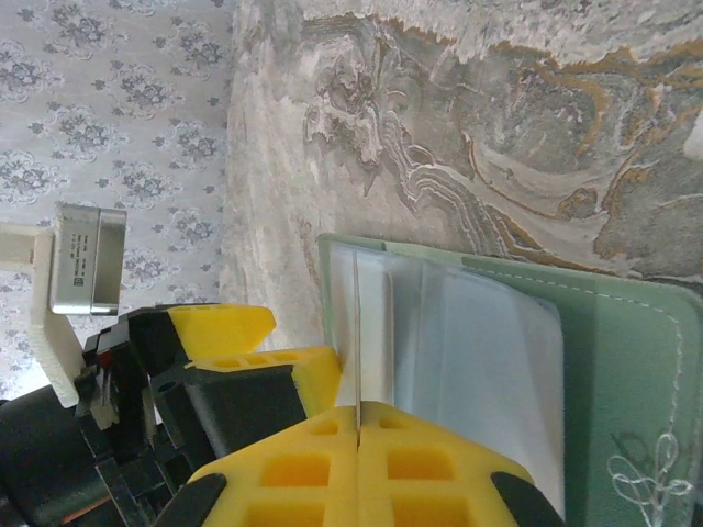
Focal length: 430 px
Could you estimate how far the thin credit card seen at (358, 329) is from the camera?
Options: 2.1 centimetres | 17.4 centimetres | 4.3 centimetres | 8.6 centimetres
17.4 centimetres
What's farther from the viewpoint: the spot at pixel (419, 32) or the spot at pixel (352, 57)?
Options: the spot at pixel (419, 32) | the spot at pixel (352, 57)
the spot at pixel (352, 57)
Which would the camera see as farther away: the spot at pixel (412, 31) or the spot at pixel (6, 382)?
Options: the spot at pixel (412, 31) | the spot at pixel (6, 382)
the spot at pixel (6, 382)
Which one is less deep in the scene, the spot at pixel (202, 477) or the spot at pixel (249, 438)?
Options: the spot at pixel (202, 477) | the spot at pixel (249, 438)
the spot at pixel (202, 477)
